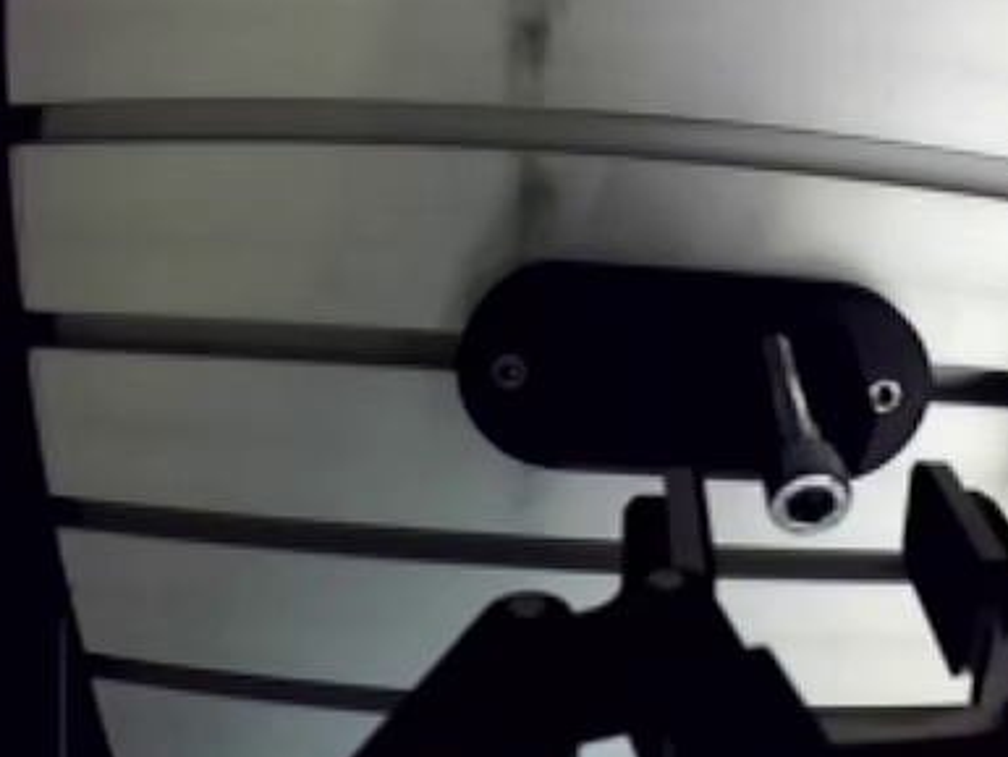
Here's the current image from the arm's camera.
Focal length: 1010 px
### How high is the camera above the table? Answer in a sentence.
The camera is at 8.3 in.

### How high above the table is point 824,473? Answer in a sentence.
It's 2.2 in up.

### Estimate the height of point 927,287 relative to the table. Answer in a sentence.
Its height is 0.0 in.

